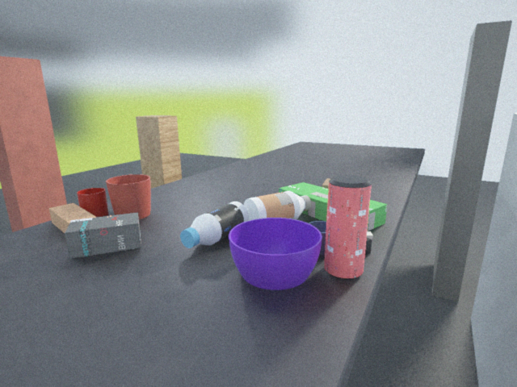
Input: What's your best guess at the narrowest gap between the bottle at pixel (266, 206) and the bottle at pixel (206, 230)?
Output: 6 mm
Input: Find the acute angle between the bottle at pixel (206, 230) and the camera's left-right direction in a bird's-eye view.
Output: 56 deg
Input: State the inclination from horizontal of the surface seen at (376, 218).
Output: 90 deg
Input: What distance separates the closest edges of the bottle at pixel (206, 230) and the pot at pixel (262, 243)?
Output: 55 mm
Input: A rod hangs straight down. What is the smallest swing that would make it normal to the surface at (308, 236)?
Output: 81 deg
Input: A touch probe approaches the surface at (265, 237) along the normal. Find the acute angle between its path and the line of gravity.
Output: 74 deg
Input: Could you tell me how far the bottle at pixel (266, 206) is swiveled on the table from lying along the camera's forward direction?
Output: 59 deg
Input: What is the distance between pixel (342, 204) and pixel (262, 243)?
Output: 155 mm
